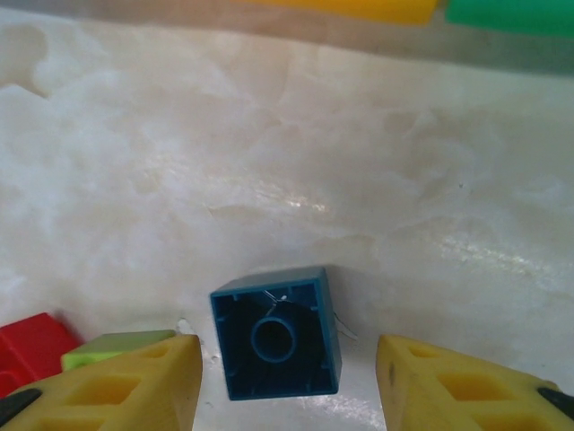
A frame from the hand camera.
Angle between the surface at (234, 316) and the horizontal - 69 degrees
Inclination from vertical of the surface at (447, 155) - 90 degrees
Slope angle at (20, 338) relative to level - 85 degrees
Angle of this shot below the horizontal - 77 degrees
